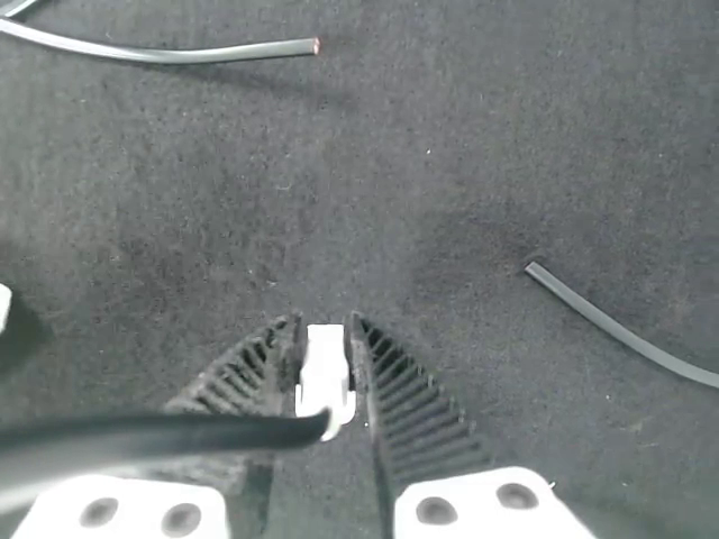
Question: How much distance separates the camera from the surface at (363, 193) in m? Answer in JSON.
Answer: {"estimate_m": 0.179}

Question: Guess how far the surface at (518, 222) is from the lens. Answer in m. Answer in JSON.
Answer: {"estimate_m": 0.177}

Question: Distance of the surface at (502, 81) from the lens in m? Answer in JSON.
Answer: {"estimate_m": 0.172}

